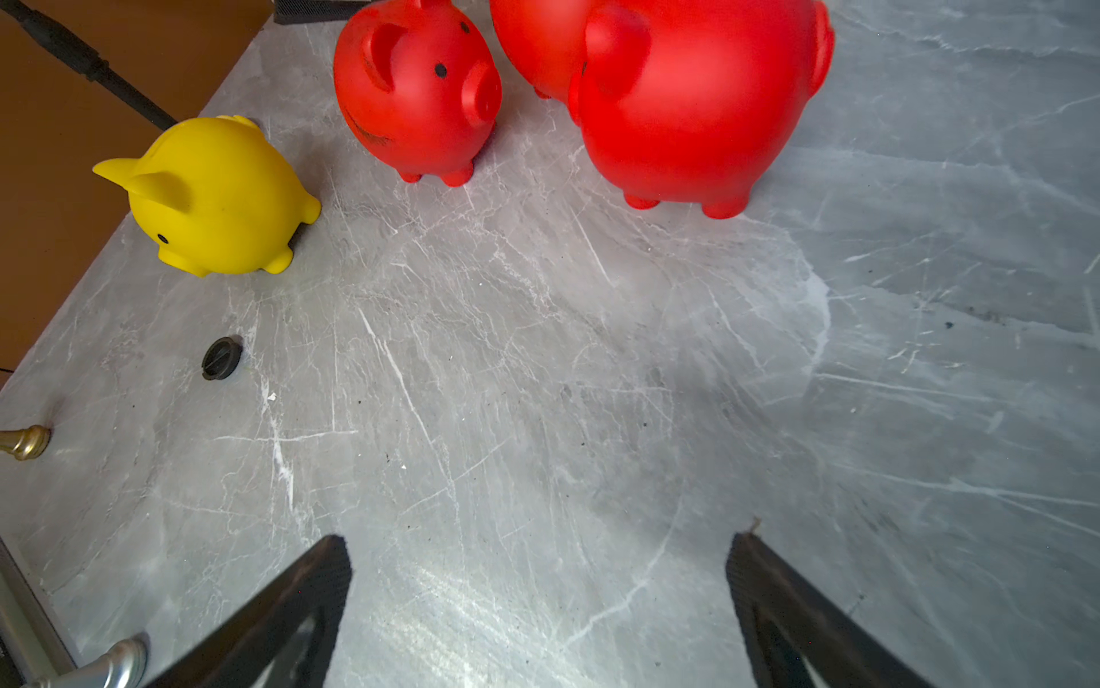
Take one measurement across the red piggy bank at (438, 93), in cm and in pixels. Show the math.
Physical size ≈ 11.2 cm
Opposite edges: (336, 93), (501, 93)
Size in pixels = 501 − 336 = 165 px
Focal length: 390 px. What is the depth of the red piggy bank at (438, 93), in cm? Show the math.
Depth = focal length × physical size / size in pixels = 390 × 11.2 / 165 = 26.5 cm
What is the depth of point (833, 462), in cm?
17.6
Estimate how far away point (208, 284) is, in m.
0.376
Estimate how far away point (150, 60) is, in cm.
49.7
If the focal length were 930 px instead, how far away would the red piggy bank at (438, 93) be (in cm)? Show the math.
Depth = focal length × physical size / size in pixels = 930 × 11.2 / 165 = 63.1 cm
